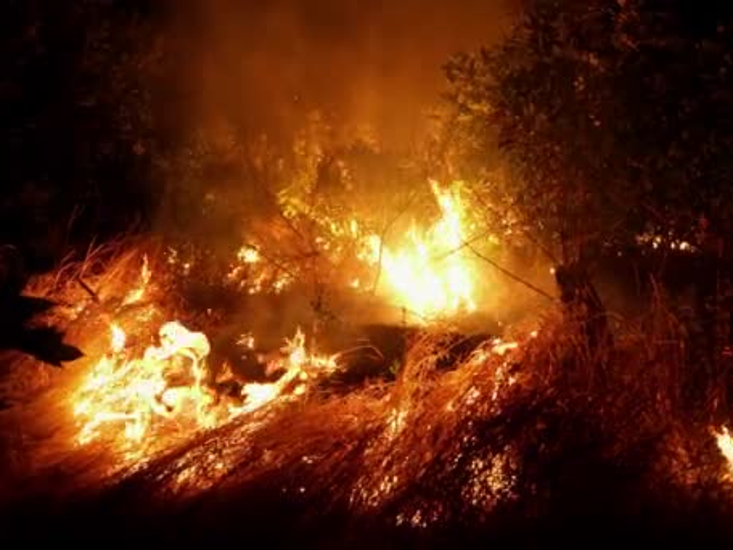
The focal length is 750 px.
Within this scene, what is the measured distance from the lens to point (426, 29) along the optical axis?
10.7 m

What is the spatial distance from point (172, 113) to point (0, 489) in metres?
7.23

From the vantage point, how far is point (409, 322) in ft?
28.7

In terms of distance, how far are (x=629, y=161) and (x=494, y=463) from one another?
9.44ft

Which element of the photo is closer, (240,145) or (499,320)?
(499,320)

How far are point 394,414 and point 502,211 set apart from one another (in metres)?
3.04

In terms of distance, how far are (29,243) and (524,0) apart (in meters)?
5.74

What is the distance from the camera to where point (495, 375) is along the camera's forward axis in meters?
6.28

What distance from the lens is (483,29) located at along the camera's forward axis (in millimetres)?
9774

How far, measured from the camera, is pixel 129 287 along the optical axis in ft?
31.9

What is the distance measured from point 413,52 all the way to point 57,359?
7.13m

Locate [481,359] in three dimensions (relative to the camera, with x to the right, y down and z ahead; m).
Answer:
(1.01, 0.74, 6.54)

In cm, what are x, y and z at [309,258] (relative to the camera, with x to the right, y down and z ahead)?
(-78, -23, 1028)

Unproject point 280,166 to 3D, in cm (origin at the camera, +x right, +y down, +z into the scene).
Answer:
(-132, -167, 1159)

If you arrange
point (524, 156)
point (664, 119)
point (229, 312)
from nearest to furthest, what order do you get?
point (664, 119) < point (524, 156) < point (229, 312)

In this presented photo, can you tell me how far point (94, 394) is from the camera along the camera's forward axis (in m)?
7.61

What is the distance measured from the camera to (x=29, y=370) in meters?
7.75

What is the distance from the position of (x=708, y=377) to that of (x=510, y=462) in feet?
5.78

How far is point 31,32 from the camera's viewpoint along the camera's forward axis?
7.92m

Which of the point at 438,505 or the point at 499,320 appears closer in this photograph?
the point at 438,505

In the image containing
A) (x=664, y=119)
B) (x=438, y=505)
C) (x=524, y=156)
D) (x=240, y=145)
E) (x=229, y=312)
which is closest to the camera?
(x=438, y=505)

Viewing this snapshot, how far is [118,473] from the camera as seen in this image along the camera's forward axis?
6174 mm

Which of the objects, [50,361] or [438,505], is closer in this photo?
[438,505]
